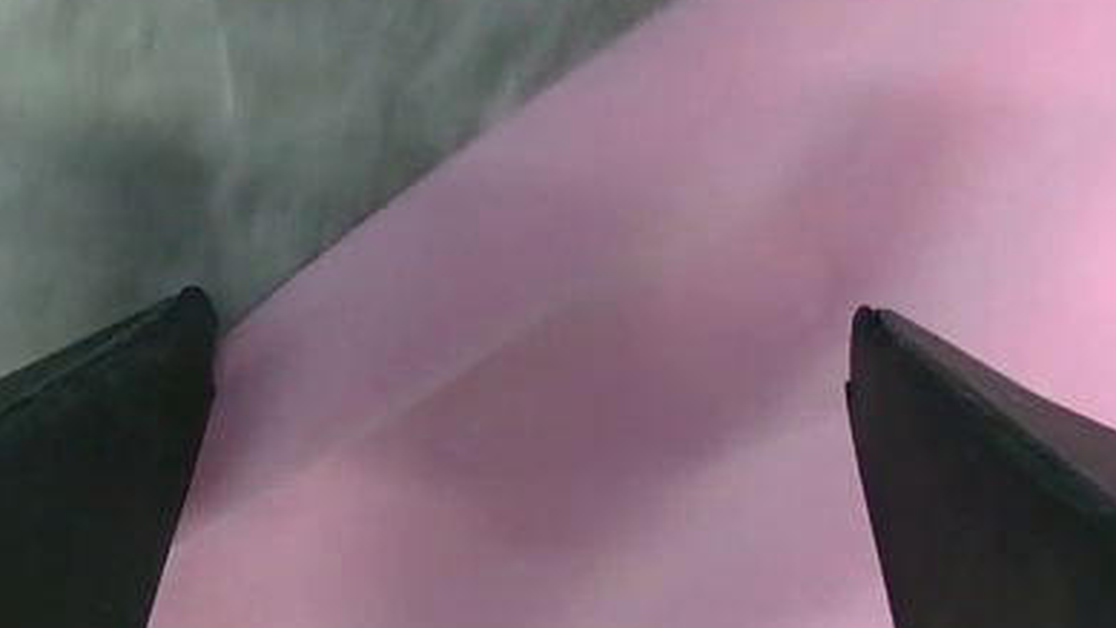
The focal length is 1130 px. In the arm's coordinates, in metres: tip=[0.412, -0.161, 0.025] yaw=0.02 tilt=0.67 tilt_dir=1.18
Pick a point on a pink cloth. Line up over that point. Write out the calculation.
Pink cloth: at (1108, 93)
Going straight down, the gripper lands at: (496, 289)
Offset right in the image ≈ 0.098 m
Offset up in the image ≈ 0.025 m
Image right, in the arm's axes = (cos(yaw), sin(yaw)) = (cos(0.02), sin(0.02)) = (1.000, 0.020)
Image up, in the arm's axes = (-sin(yaw), cos(yaw)) = (-0.020, 1.000)
Move = offset right · image right + offset up · image up = 0.098 · (1.000, 0.020) + 0.025 · (-0.020, 1.000) = (0.098, 0.027) m
Target = tip + move = (0.412, -0.161) + (0.098, 0.027) = (0.510, -0.134) m
Length of the move = √(0.098² + 0.027²) = 0.102 m
Lined up to begin with (within 0.02 m)? 0.102 ≥ 0.02, so no
